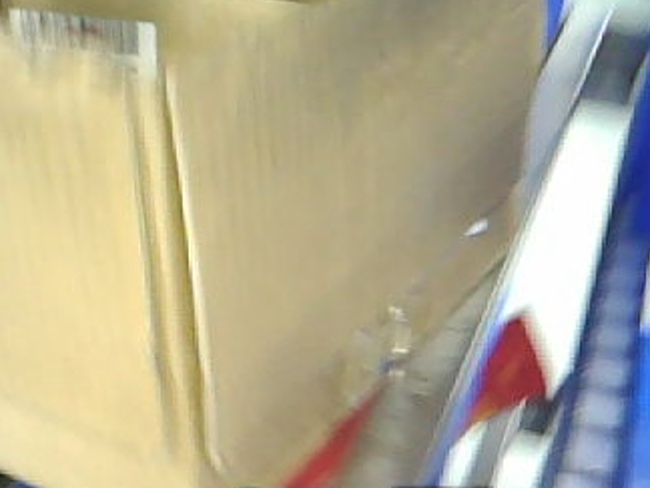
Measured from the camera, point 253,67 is 31 centimetres away.
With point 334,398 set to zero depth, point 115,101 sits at -16 centimetres.
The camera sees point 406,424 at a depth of 46 centimetres.
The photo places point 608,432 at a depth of 51 centimetres.
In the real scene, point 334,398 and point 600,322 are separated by 23 centimetres, point to point.
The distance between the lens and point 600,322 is 60 centimetres.
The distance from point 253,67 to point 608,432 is 30 centimetres.
